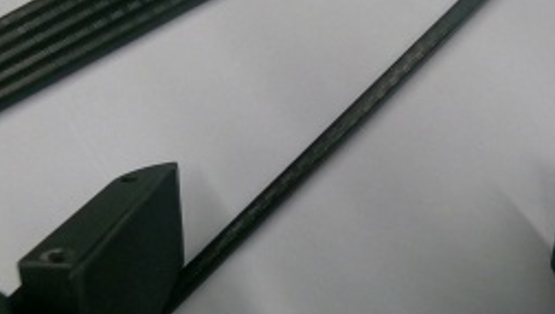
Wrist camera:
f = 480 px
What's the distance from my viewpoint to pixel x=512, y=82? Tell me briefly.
The range from the camera to pixel x=512, y=82 is 12.0 cm.
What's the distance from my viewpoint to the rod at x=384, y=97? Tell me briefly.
The range from the camera to the rod at x=384, y=97 is 12.3 cm.
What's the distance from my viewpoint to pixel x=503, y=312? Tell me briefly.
The range from the camera to pixel x=503, y=312 is 10.7 cm.
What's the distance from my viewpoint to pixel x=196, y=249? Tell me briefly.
The range from the camera to pixel x=196, y=249 is 10.7 cm.
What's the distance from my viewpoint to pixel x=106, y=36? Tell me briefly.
The range from the camera to pixel x=106, y=36 is 13.5 cm.
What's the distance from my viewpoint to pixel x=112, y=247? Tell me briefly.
The range from the camera to pixel x=112, y=247 is 6.9 cm.
